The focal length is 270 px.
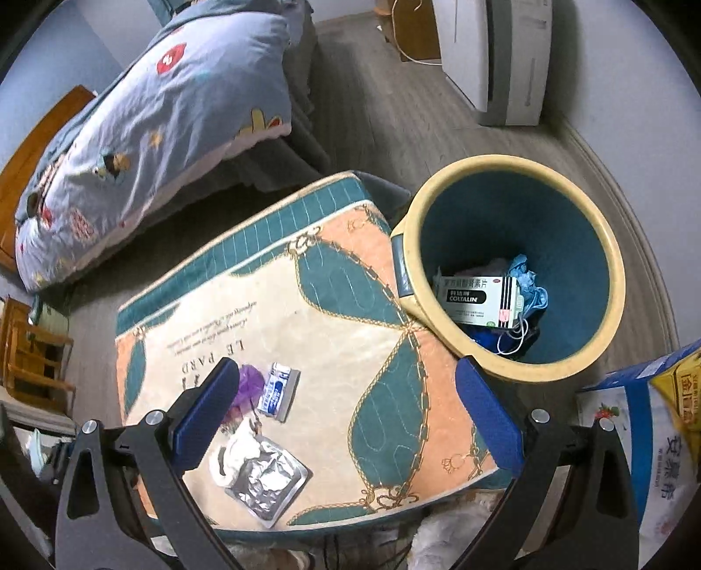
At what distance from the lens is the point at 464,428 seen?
197 mm

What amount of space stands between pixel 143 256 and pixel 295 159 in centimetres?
74.8

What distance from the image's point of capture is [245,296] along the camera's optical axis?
1.037ft

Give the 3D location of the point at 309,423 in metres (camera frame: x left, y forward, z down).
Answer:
(0.037, 0.239, 0.133)

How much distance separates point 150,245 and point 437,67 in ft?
4.625

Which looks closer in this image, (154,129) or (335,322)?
(335,322)

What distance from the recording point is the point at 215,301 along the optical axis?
0.327 metres

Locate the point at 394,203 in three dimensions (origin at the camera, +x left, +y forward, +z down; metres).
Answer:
(-0.083, 0.453, -0.148)

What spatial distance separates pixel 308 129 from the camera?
586 millimetres

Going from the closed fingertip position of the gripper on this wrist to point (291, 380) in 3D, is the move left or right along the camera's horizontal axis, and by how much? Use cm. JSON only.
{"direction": "left", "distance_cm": 5.6}

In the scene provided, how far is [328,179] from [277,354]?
23.5 centimetres

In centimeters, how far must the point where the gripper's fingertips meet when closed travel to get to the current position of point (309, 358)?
14.5

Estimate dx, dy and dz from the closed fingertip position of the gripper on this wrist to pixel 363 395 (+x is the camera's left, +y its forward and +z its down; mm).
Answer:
(-14, 107, 64)

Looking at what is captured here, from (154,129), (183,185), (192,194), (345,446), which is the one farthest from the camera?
(192,194)

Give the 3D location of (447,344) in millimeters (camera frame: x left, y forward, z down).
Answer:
(-83, 208, 47)

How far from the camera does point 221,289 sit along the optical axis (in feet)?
1.089

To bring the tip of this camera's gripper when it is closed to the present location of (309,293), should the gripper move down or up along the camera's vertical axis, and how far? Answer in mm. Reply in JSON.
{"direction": "up", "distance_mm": 30}

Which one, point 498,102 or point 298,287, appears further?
point 498,102

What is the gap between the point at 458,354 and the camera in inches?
8.07

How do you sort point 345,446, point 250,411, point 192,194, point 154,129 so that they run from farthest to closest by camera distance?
point 192,194, point 154,129, point 250,411, point 345,446

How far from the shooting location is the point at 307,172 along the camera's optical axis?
0.541 metres

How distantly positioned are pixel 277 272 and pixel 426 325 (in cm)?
18.2

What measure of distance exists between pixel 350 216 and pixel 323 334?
142mm

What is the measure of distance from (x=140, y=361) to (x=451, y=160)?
80.3 cm

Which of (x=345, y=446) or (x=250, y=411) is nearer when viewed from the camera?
(x=345, y=446)

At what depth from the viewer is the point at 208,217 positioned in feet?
2.486

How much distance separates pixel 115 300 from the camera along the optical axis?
78.1 cm
